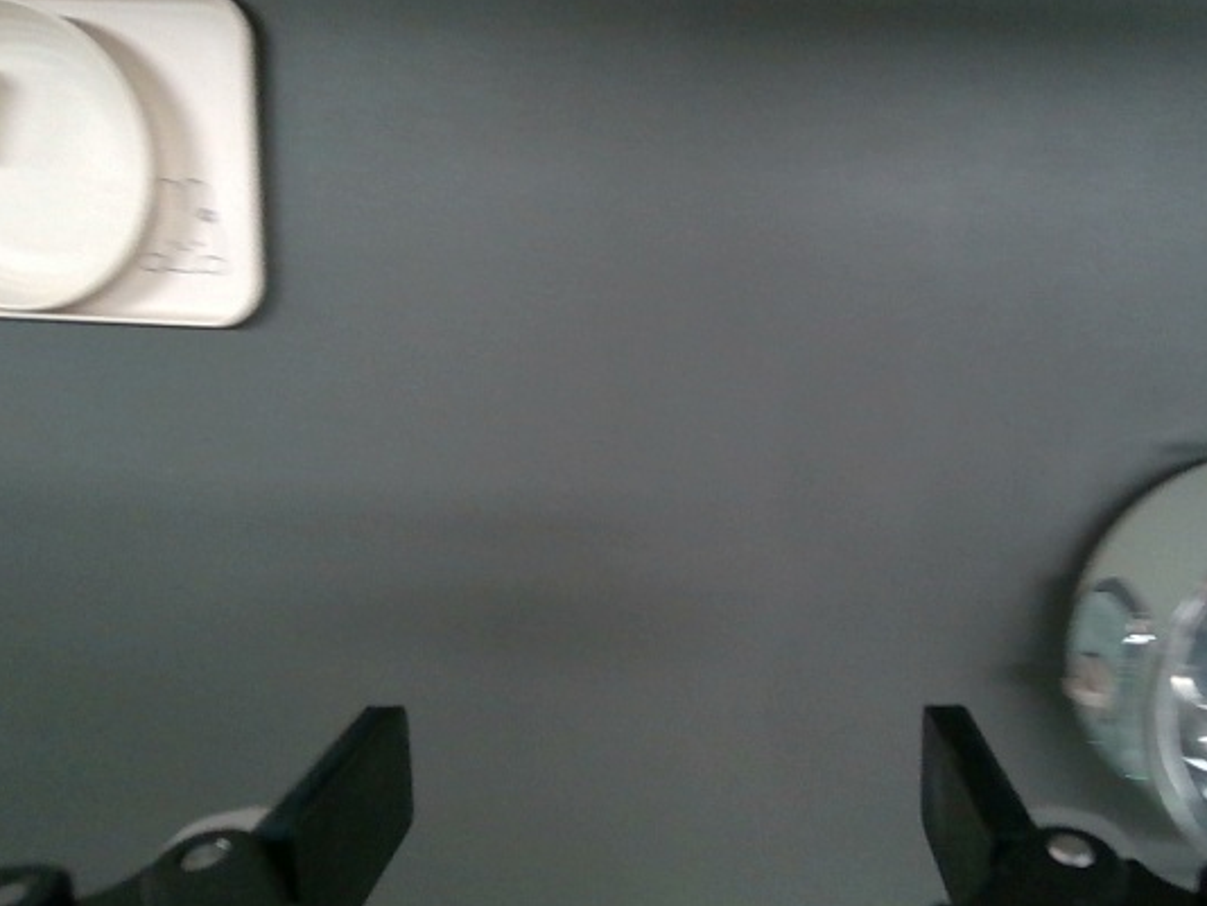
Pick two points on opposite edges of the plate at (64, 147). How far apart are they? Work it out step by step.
Physical size ≈ 18.3 cm
Edge pixels: (66, 21), (66, 303)
Size in the image = 303 - 21 = 282 px
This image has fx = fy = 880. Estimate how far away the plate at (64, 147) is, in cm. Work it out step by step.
Distance from the camera = focal length · physical size / size in the image = 880 · 18.3 / 282 = 57.1 cm
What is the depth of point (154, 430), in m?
0.621
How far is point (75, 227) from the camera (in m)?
0.595
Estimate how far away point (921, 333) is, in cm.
58.3
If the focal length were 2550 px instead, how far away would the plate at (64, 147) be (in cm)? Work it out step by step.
Distance from the camera = focal length · physical size / size in the image = 2550 · 18.3 / 282 = 165.5 cm
